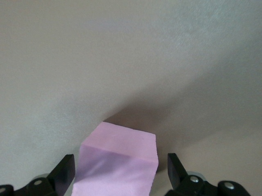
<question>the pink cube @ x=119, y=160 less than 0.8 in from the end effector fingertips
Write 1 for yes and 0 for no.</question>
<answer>0</answer>
